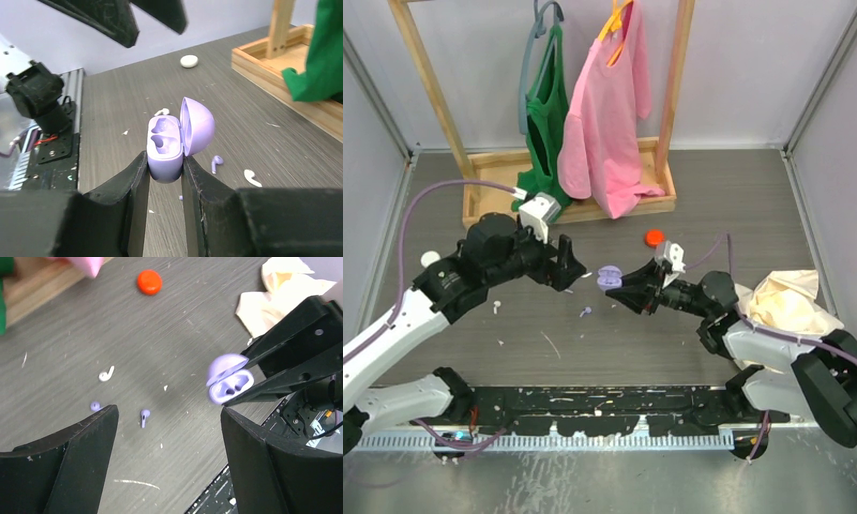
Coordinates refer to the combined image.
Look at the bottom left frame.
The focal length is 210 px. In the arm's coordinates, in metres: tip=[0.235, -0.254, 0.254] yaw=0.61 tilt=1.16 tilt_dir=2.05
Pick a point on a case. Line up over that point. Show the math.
Case: pixel (230, 381)
Going straight down, the gripper lands at: (132, 428)
Error right in the image ≈ 0.069 m
Error up in the image ≈ 0.035 m
Image right, in the arm's axes = (cos(yaw), sin(yaw)) = (cos(0.61), sin(0.61)) = (0.820, 0.573)
Image up, in the arm's axes = (-sin(yaw), cos(yaw)) = (-0.573, 0.820)
Move = error right × image right + error up × image up = 0.069 × (0.820, 0.573) + 0.035 × (-0.573, 0.820) = (0.037, 0.068) m
New position = tip + move = (0.235, -0.254) + (0.037, 0.068) = (0.272, -0.186) m
Distance to move = √(0.037² + 0.068²) = 0.077 m
Lined up before the move (within 0.02 m)? 0.077 ≥ 0.02, so no
